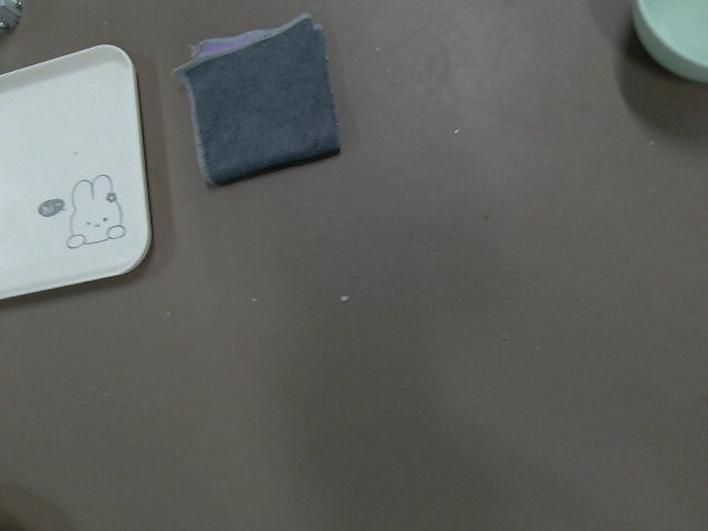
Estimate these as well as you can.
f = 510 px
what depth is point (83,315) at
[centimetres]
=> 46.1 centimetres from the camera.
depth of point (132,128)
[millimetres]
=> I'd say 472 millimetres.
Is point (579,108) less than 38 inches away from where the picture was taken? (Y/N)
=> Y
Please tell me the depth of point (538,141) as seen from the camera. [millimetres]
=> Estimated at 402 millimetres.
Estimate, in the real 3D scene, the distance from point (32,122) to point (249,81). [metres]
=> ~0.228 metres
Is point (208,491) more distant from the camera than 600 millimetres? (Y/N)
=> N
